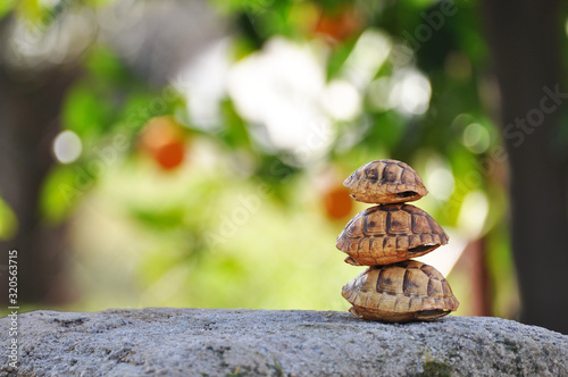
Query: Range to the empty turtle shell located at (400, 293) in cm?
Result: 67.1
Query: What distance is there between the orange fruit blur located at (164, 142) and the empty turtle shell located at (400, 293) in cm?
Result: 56.4
Query: the depth at the orange fruit blur located at (164, 142) in cm?
Result: 118.1
Query: Compute the depth of the middle turtle shell located at (390, 235) in camera coordinates. [cm]
Result: 67.8
Query: Say how much deeper pixel (141, 108) sits than the top turtle shell located at (385, 183). [cm]
Result: 50.5
